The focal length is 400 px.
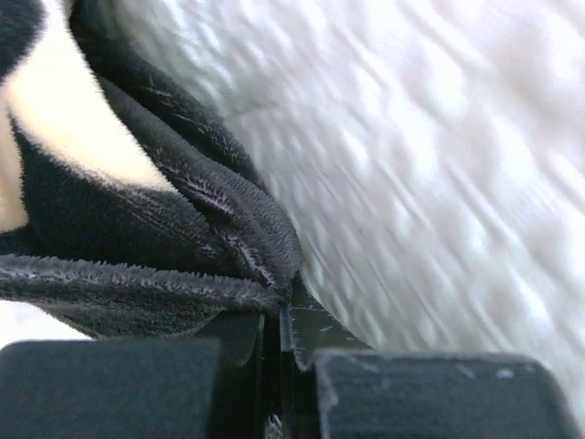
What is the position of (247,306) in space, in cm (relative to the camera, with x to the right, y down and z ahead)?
(-1.2, 2.2, 10.0)

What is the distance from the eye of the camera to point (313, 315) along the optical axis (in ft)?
0.321

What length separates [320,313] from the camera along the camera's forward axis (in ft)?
0.329

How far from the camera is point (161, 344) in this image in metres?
0.034

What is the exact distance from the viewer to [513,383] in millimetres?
34

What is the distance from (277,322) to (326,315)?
0.013 m

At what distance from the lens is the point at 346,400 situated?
33mm

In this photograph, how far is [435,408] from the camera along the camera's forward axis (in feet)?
0.105

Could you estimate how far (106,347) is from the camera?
34 millimetres

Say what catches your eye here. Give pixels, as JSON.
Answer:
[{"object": "quilted pillow", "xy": [476, 182]}]

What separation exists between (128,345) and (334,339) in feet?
0.182

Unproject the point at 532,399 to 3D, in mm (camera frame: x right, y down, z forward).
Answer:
(20, 15, 33)

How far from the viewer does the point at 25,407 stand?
3.0 cm
